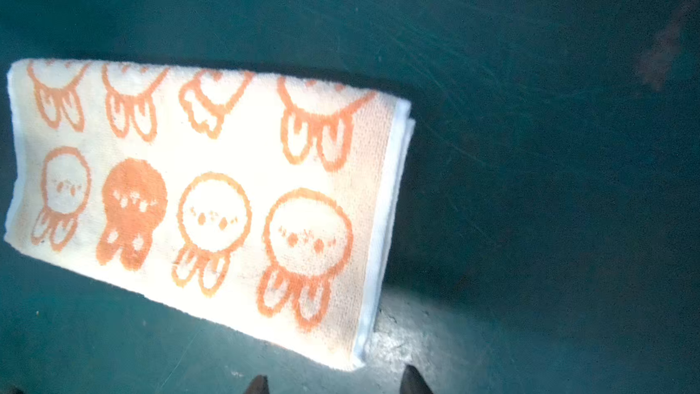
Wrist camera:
In this picture, the towel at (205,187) is left of the gripper or right?
left

Going by the picture from the wrist, should the gripper shift up or shift down to point at the towel?
up

Along the approach direction, how far must the gripper still advance to reach the towel? (in millimeters)
90

